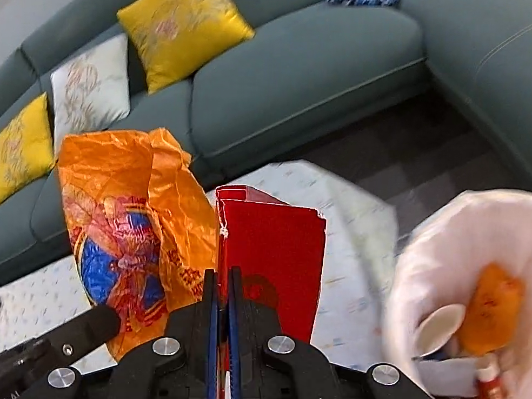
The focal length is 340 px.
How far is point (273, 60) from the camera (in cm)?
85.3
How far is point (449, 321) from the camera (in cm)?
33.4
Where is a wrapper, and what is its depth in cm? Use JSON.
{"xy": [129, 234], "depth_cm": 17.0}
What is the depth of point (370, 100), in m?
0.790
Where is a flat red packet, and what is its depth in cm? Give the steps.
Location: (275, 245)
Endpoints: (218, 257), (322, 269)
Apparent size = √((322 - 218)² + (269 - 257)²) = 105 px
Physical size ≈ 4.1 cm
Depth = focal length × physical size / apparent size = 340 × 4.1 / 105 = 13.3 cm
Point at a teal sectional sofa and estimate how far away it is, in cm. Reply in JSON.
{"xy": [302, 67], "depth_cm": 79.1}
